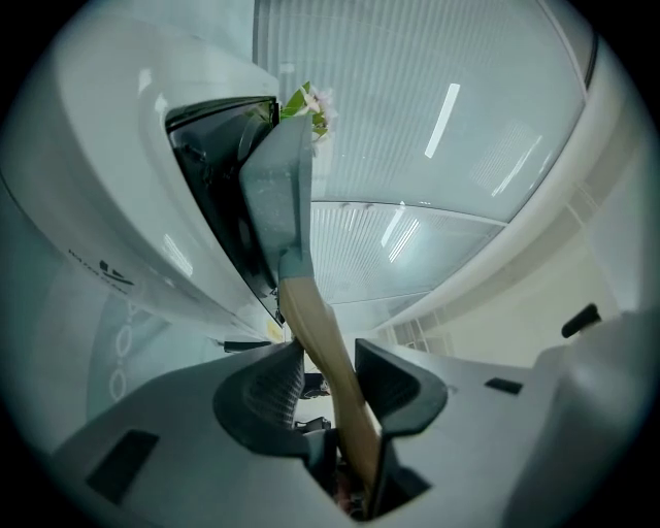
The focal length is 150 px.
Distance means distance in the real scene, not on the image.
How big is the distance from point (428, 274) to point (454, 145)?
1149 millimetres

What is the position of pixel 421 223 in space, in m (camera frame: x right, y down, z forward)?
(0.471, -0.208, 0.717)

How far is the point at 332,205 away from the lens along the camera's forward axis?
572 mm

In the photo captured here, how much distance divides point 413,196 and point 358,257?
445 millimetres

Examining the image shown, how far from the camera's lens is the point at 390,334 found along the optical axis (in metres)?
3.354

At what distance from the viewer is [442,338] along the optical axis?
253.8 cm

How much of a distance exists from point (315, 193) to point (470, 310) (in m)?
2.918

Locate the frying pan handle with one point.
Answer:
(333,384)

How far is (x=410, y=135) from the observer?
1.215 ft

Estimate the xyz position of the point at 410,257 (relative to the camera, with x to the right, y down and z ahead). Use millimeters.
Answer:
(557, -45, 990)

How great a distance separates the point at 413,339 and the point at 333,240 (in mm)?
3649

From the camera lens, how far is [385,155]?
16.85 inches

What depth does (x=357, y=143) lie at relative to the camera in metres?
0.394

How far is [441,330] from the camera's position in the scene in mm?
2513

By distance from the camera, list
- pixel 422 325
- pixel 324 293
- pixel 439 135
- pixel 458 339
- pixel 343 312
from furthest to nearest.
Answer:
pixel 422 325, pixel 458 339, pixel 343 312, pixel 324 293, pixel 439 135

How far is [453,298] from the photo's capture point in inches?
92.19

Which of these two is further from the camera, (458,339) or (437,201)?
(458,339)

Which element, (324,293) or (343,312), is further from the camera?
(343,312)
